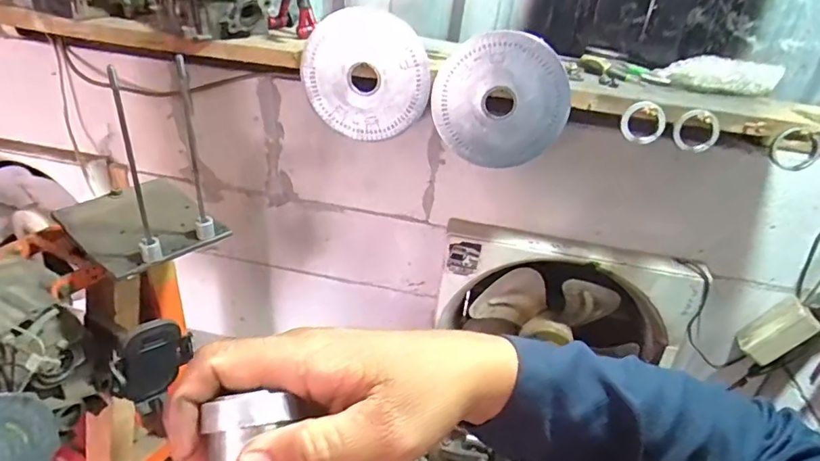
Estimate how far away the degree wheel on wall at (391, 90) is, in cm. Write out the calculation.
Opposite edges: (364, 6), (364, 141)
True span ≈ 16.9 cm
Span in the image = 141 − 6 = 135 px
Focal length ≈ 520 px
Distance = focal length × true span / span in the image = 520 × 16.9 / 135 = 65.1 cm
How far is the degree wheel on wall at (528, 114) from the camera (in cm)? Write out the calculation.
Opposite edges: (431, 98), (571, 98)
True span ≈ 17.0 cm
Span in the image = 571 − 431 = 140 px
Distance = focal length × true span / span in the image = 520 × 17.0 / 140 = 63.1 cm
